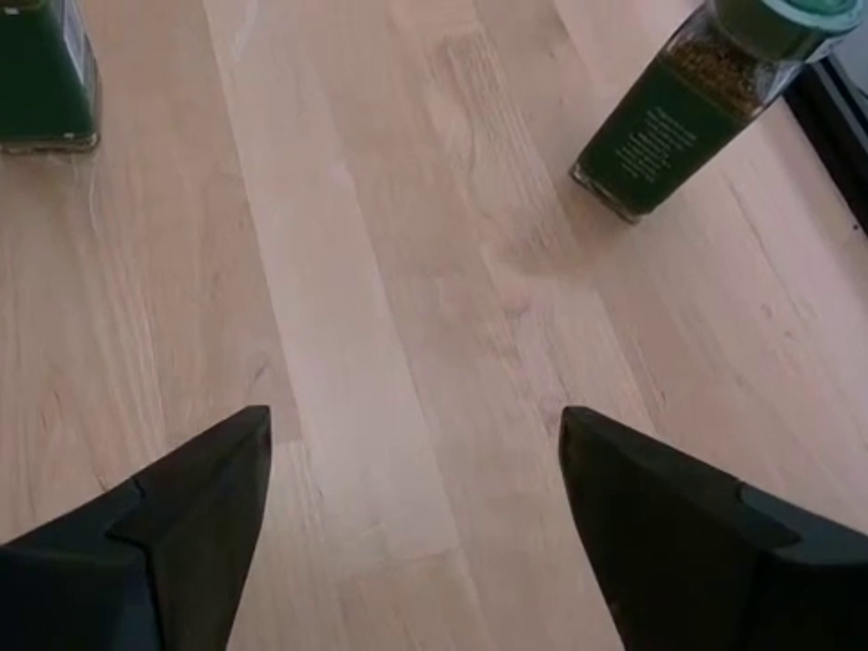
(1) Is the green-lidded spice jar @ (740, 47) lost if only the right half of the frame is kept?
Solution: no
(2) Turning the photo 90 degrees so its left edge becomes the bottom, would the green-lidded spice jar be above or below the gripper?
Solution: above
(3) Turn this photo upside down. Is the gripper then to the right or left of the green lid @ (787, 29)?
Solution: right
(4) For the green lid to stay on its side of the gripper but get farther away, must it move right or left in the camera's view?
Solution: right
